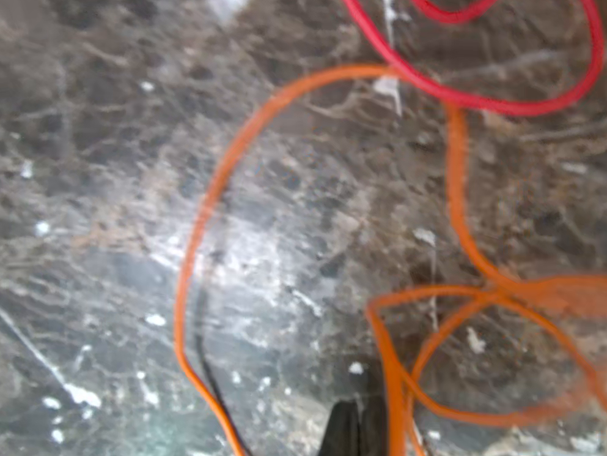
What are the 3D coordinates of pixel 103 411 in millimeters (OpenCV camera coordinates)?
(-53, 46, 127)

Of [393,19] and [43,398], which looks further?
[43,398]

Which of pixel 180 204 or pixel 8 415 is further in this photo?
pixel 8 415

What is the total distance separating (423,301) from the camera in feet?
0.307

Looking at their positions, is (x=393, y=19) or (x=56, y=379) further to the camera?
(x=56, y=379)

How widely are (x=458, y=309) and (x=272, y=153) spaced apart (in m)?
0.053

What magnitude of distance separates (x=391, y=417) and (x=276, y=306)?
0.039 metres

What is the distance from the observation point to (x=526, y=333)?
0.090m

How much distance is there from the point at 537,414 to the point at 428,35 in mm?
86

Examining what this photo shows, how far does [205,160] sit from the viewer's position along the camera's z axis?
9.5cm

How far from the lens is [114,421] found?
0.416 ft

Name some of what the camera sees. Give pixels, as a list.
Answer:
- thin floppy orange wire (456,167)

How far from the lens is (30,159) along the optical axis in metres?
0.105

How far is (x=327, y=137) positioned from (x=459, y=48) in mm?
32

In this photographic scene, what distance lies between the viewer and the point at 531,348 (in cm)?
9.1

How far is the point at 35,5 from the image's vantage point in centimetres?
9.2

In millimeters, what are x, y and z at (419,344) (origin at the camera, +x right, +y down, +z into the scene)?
(28, 26, 97)

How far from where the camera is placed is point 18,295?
0.392 ft
